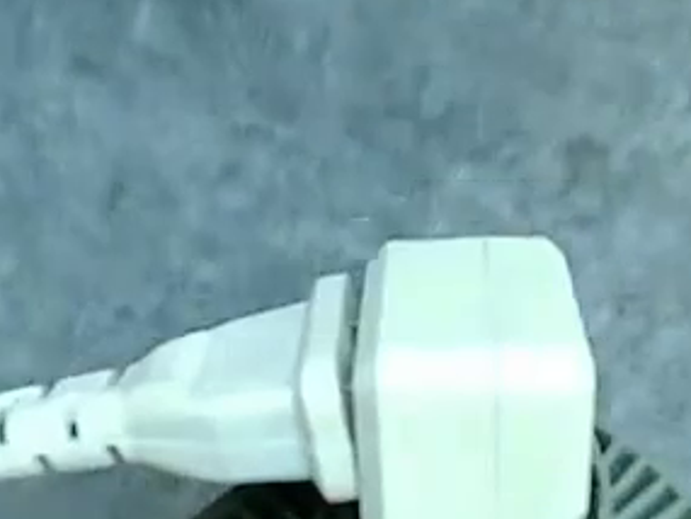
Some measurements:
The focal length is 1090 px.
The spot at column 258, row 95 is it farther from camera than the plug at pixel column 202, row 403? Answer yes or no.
Yes.
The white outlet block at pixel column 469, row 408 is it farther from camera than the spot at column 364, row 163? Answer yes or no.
No.
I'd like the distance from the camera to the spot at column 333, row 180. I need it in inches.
5 inches.
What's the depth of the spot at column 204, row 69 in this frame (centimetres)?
13 centimetres.
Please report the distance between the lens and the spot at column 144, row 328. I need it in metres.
0.14 metres.
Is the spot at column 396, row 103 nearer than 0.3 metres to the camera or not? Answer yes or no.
Yes.
